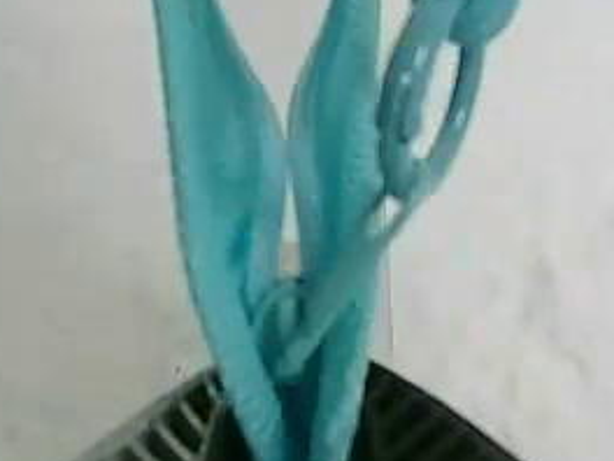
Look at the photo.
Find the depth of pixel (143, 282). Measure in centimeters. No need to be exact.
32 centimeters

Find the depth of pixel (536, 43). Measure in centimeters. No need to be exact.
35 centimeters

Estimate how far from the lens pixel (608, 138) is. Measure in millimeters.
340 millimeters

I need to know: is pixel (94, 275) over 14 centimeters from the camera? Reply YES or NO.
YES

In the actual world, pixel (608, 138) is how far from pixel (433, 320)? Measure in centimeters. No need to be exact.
8 centimeters

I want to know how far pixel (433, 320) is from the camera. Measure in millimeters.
317 millimeters

